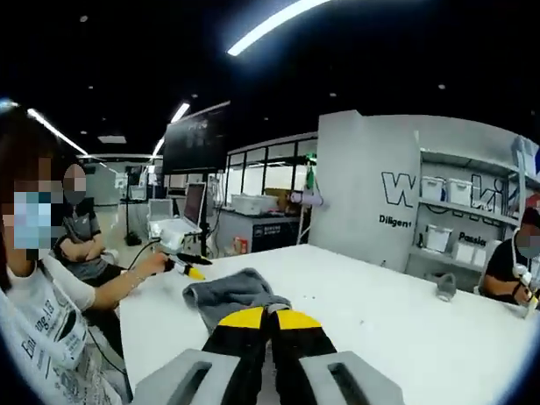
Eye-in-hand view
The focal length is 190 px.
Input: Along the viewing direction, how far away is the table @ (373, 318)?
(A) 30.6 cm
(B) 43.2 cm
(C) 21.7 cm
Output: B
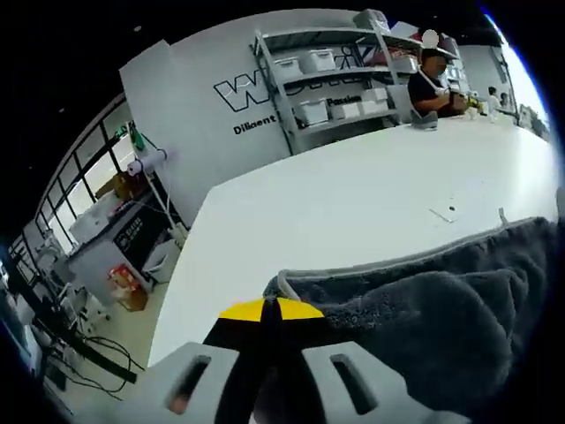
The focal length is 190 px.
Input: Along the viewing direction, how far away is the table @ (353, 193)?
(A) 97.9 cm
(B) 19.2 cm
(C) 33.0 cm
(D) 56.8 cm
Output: C
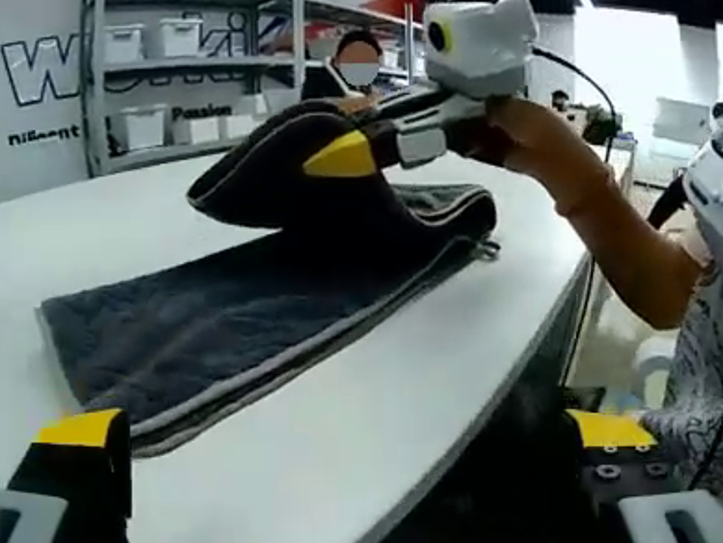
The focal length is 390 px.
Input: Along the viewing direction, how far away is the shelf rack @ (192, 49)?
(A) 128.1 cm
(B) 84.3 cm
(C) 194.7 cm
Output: C
